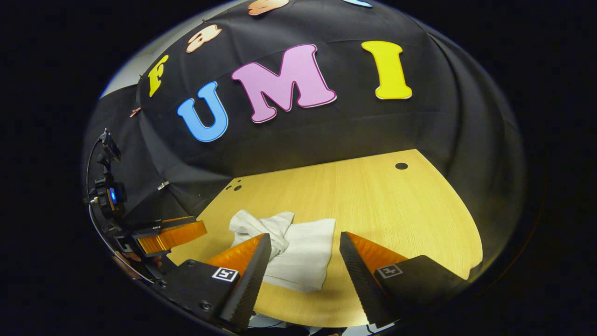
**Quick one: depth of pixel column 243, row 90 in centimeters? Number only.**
50.7

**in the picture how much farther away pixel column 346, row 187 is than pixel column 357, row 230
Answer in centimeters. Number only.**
18.1

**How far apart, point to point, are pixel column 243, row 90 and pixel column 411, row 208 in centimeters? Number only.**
77.3

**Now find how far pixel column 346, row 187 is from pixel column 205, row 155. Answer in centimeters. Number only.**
80.9

